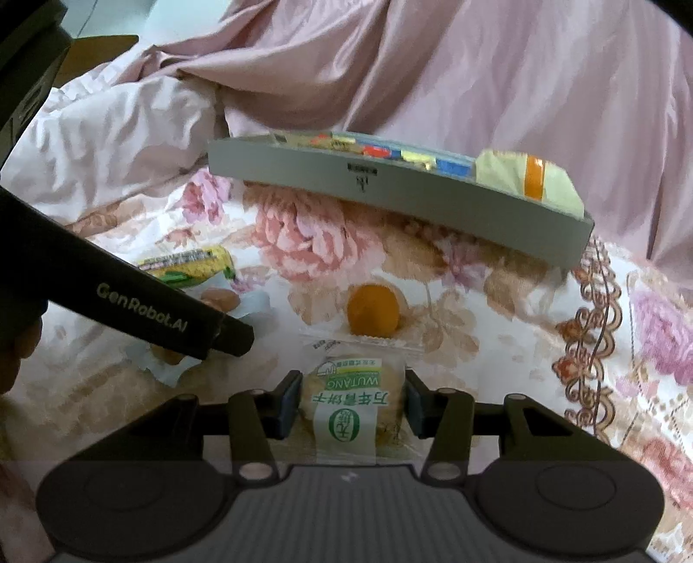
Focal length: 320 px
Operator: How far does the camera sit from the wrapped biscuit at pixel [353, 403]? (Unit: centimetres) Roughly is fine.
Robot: 12
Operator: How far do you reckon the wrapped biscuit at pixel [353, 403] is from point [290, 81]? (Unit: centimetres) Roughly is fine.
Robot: 46
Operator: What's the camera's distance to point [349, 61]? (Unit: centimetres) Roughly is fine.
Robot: 40
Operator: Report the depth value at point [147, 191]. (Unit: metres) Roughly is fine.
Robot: 0.36
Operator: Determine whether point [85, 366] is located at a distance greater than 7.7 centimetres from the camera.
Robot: Yes
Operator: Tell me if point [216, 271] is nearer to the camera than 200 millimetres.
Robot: No
